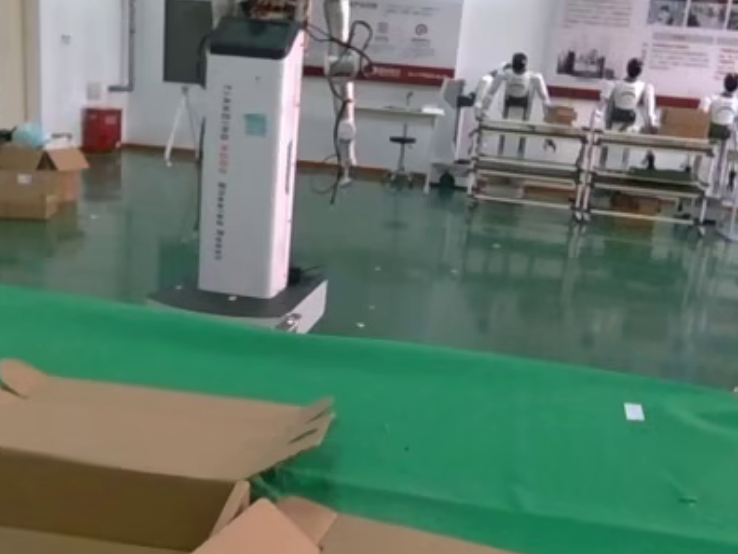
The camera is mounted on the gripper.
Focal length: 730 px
What distance is there between point (720, 124) and point (479, 286)? (in feet) No need to be exact.
Roughly 9 feet
Any idea how far point (308, 394) is from point (505, 8)? (in feet) No need to be exact.
Roughly 21 feet
Compute the depth of point (382, 329) in camera coordinates. (in feet) No need to be exact.
Roughly 11 feet
Please report the distance between the lens and point (505, 8). (in feet) No need to be exact.
Roughly 21 feet
